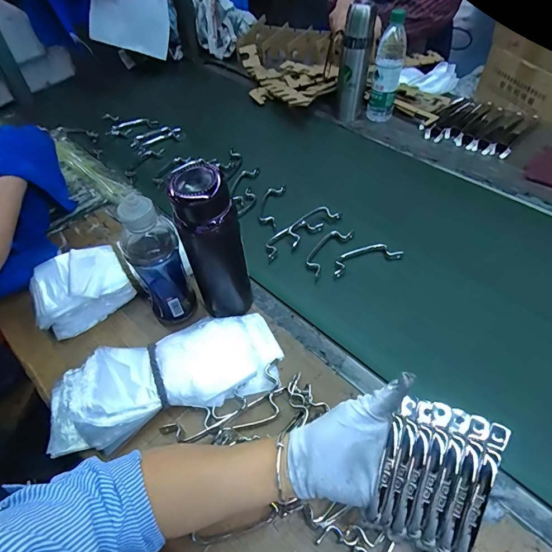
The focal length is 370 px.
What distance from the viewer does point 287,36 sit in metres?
1.245

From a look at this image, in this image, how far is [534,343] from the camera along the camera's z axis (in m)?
0.836

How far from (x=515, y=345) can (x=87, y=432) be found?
897 mm

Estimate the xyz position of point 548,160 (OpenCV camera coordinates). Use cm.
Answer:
(59.1, -24.7, 82.8)

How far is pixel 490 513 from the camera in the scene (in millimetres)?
285

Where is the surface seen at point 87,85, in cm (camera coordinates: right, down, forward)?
(-58.1, -58.1, 115.9)

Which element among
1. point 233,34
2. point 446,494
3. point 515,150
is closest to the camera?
point 446,494

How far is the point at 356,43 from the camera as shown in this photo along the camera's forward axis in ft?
2.870

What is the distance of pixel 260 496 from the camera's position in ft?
1.120

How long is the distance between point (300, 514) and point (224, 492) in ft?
0.388

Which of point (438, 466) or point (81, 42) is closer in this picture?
point (438, 466)

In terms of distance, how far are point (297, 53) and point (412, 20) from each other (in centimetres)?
34.6

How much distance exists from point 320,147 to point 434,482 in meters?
0.780

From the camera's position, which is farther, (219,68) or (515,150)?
(219,68)

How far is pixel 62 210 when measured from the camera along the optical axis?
0.743 meters

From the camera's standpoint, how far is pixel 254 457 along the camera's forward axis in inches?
13.75

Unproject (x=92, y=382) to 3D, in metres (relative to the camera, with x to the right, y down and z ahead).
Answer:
(-0.234, 0.136, 0.455)

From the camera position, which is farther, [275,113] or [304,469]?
[275,113]

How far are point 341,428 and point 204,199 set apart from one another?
27.4cm

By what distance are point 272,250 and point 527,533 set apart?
19.97 inches

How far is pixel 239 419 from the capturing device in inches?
18.90

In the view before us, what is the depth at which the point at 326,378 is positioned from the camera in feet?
1.681

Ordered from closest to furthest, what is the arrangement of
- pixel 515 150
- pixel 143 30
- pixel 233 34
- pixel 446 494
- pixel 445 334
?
pixel 446 494, pixel 515 150, pixel 445 334, pixel 143 30, pixel 233 34
